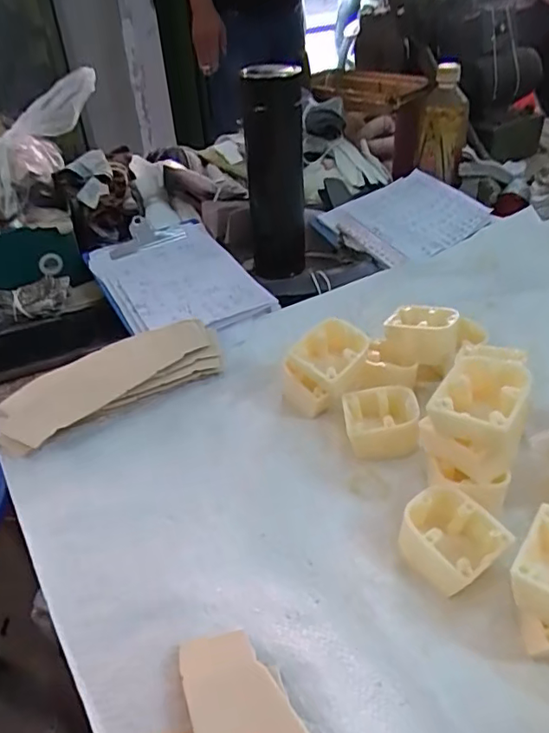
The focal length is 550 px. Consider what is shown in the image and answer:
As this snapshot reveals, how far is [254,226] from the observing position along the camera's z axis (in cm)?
69.4

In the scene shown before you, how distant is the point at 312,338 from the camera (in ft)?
1.526

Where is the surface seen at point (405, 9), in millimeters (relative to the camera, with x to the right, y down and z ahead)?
(242, -660, 1023)

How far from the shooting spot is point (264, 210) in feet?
2.238

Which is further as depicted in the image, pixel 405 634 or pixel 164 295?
pixel 164 295

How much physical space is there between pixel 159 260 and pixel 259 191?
0.496 ft

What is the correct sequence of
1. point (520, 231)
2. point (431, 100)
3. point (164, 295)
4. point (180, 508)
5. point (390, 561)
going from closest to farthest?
point (390, 561), point (180, 508), point (164, 295), point (520, 231), point (431, 100)

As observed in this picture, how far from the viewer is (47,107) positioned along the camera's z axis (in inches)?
26.95

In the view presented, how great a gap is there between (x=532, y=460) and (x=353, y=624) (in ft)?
0.642

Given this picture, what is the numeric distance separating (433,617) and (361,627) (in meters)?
0.043

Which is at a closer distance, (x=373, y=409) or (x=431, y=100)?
(x=373, y=409)

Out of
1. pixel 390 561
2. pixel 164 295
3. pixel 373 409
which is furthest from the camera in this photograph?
pixel 164 295

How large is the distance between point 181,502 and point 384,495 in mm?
146

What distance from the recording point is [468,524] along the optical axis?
35.6cm

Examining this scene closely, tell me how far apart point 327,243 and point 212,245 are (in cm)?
16.4

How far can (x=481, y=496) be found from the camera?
0.360m

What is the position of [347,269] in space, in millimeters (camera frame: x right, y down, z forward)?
(87, -116, 662)

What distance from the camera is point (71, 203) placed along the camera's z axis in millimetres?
640

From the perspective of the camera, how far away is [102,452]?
1.461 feet

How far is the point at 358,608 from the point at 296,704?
0.219 feet

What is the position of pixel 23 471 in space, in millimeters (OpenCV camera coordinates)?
(-195, 82, 430)

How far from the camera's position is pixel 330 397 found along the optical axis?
459 millimetres

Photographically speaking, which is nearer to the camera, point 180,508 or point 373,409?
point 180,508
